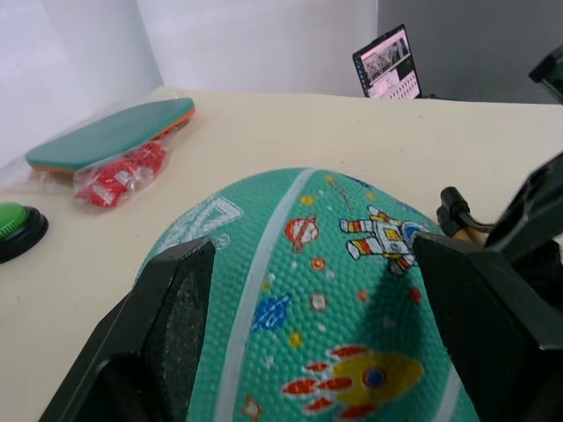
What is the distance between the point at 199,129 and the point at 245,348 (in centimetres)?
53.2

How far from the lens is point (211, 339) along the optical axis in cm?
9.2

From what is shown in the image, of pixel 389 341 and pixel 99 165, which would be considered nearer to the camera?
pixel 389 341

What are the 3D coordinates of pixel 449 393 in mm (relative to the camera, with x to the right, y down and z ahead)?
(43, 47, 88)

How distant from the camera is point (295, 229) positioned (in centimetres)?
10.6

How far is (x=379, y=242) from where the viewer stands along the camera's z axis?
10.6 cm

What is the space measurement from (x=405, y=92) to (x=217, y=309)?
1.33 m

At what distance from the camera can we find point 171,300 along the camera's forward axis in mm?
67

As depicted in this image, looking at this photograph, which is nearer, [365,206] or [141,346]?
[141,346]

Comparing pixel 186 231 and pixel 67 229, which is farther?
pixel 67 229

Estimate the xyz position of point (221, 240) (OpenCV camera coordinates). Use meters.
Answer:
(-0.019, 0.009, 0.111)

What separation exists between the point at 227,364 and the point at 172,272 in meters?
0.03

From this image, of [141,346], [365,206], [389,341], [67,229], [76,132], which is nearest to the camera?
[141,346]

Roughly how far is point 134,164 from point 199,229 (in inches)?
14.63

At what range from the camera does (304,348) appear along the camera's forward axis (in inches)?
3.35

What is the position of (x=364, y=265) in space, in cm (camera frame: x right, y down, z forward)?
(2.4, 1.5, 9.8)

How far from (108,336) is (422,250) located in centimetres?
7.5

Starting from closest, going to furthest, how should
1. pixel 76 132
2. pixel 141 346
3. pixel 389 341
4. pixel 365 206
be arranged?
pixel 141 346
pixel 389 341
pixel 365 206
pixel 76 132

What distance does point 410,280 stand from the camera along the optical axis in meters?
0.10

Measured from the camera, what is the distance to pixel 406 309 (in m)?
0.09

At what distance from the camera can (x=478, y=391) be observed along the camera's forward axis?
0.226 feet

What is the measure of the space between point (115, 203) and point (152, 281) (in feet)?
1.34

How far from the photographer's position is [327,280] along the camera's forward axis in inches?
3.69
